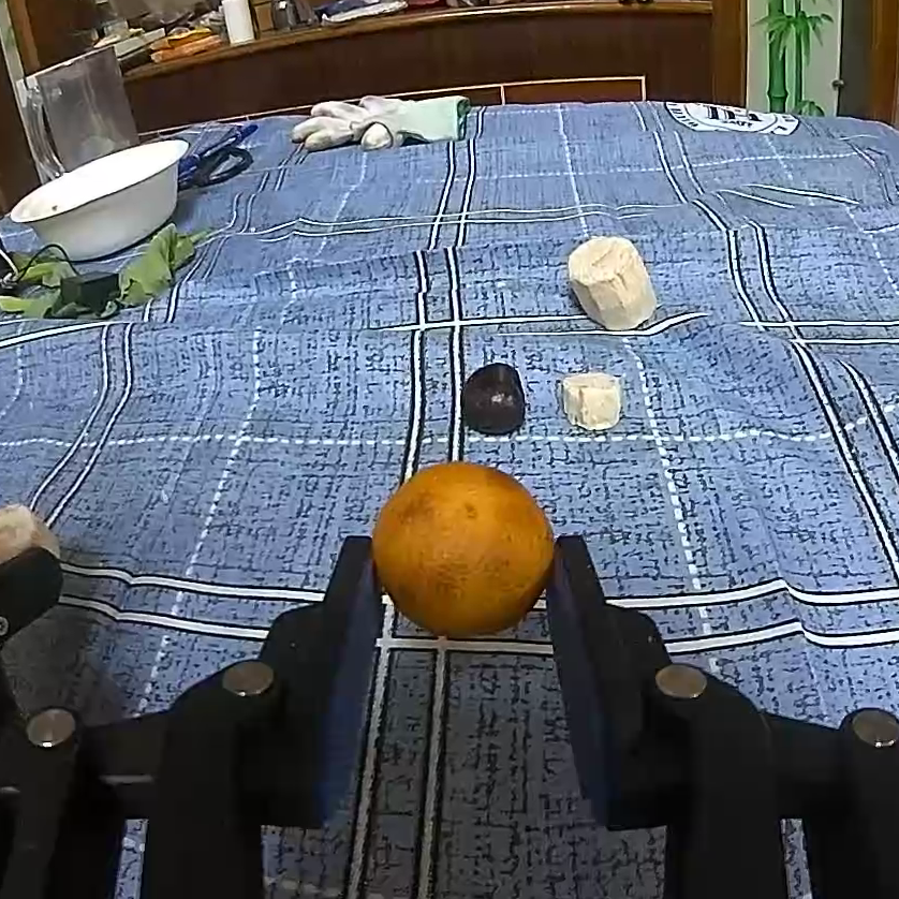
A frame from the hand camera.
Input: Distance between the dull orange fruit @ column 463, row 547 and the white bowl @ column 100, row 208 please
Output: 40.7cm
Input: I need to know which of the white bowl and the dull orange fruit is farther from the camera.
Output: the white bowl
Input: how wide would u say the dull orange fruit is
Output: 3.0cm
